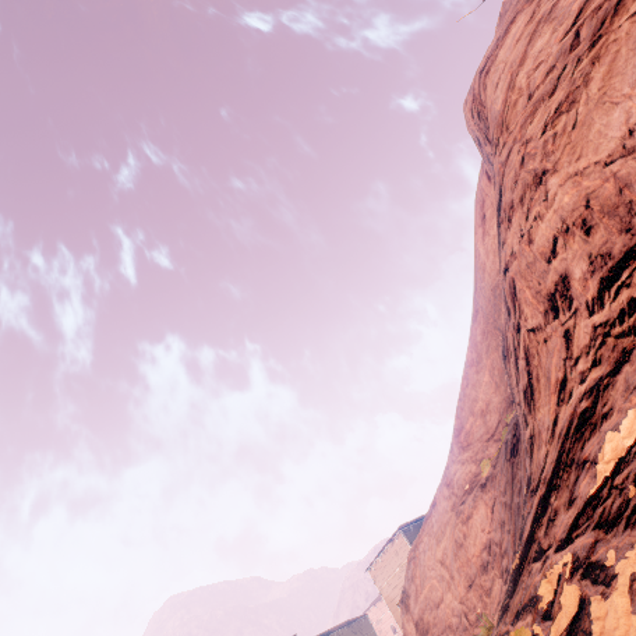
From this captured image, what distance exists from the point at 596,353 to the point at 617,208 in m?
1.23

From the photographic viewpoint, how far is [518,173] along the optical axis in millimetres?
5691

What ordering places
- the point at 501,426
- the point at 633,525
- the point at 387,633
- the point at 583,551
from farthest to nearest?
the point at 387,633 → the point at 501,426 → the point at 583,551 → the point at 633,525

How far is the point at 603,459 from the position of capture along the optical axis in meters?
2.96

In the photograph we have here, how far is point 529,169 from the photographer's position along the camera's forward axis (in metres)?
5.37

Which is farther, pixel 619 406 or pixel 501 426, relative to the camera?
pixel 501 426

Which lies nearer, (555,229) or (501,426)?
(555,229)

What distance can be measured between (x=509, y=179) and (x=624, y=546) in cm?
491

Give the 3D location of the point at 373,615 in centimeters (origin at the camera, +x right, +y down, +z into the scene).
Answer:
(952, 5073, 7821)

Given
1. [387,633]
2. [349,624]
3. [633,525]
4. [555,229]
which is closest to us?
[633,525]

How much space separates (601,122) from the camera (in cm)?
413

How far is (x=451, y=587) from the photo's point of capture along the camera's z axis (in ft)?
54.3

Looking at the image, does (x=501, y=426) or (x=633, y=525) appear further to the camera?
(x=501, y=426)

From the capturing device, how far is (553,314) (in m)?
4.74

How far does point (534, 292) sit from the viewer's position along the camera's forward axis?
512cm

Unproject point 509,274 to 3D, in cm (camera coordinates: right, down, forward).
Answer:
(251, -59, 587)

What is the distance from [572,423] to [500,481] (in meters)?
11.0

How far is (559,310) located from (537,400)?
1.14m

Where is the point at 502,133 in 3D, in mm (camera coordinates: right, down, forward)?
(2864, -2870, 6875)

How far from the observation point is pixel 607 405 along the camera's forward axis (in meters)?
3.29

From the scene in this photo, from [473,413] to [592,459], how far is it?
669 inches

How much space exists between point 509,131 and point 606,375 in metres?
4.42

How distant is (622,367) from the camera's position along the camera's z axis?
327cm
